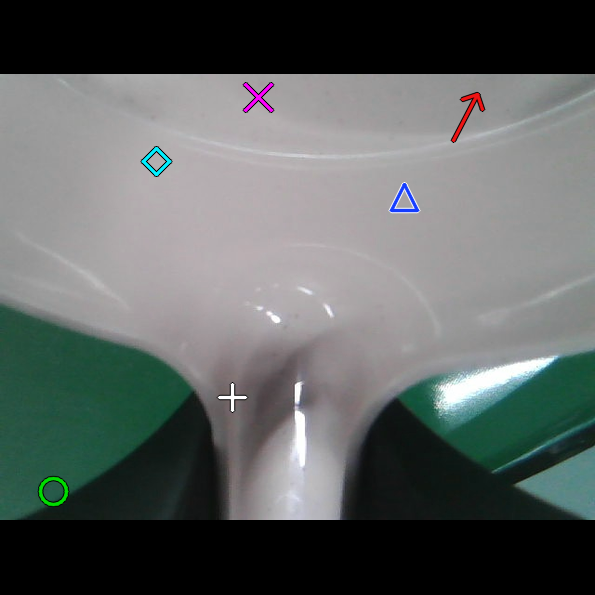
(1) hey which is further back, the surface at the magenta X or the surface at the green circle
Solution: The surface at the green circle.
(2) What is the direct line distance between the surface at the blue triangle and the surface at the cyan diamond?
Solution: Approx. 6.5 centimeters.
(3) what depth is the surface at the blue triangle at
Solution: Approx. 11.9 centimeters.
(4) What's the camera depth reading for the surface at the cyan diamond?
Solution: Approx. 11.9 centimeters.
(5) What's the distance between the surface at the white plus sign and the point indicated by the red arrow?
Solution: Approx. 9.2 centimeters.
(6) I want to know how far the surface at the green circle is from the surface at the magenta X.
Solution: Approx. 36.1 centimeters.
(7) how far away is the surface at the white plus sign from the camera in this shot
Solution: Approx. 10.3 centimeters.
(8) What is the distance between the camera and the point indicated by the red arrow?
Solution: Approx. 11.2 centimeters.
